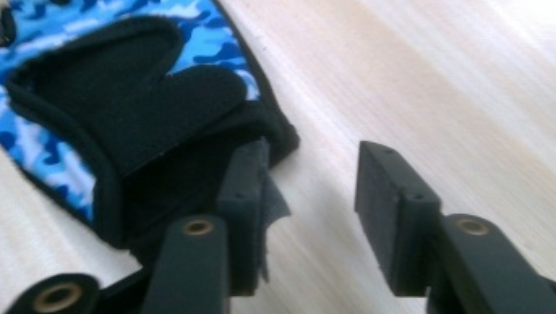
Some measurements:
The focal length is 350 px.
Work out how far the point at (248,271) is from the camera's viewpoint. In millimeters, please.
Approximately 72 millimeters.

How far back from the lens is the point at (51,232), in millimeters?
Roughly 127 millimeters.

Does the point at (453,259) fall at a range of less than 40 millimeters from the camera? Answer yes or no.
no

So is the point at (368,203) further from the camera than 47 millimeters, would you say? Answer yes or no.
yes

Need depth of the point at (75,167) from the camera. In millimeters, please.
Close to 95 millimeters.

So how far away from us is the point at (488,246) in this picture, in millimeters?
It's 62 millimeters away.

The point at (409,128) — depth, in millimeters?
It's 136 millimeters away.

